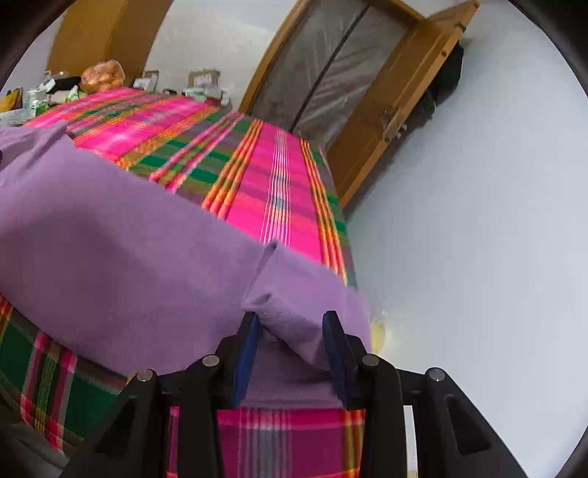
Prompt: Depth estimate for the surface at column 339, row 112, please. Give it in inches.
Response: about 65.8 inches

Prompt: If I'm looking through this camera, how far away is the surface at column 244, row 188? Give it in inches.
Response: about 11.1 inches

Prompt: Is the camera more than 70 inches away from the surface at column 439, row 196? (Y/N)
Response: N

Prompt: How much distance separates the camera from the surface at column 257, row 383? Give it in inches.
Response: about 4.8 inches

